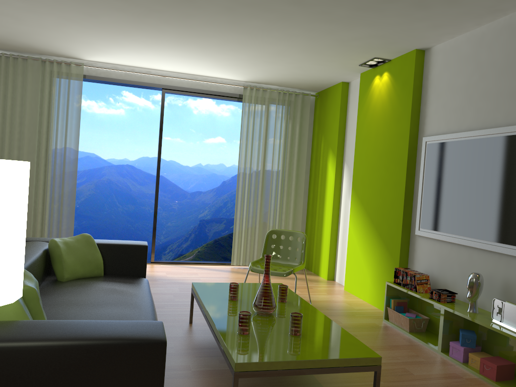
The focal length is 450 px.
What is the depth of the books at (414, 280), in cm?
404.8
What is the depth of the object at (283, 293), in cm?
339.2
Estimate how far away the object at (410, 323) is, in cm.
407.5
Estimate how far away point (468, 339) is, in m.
3.307
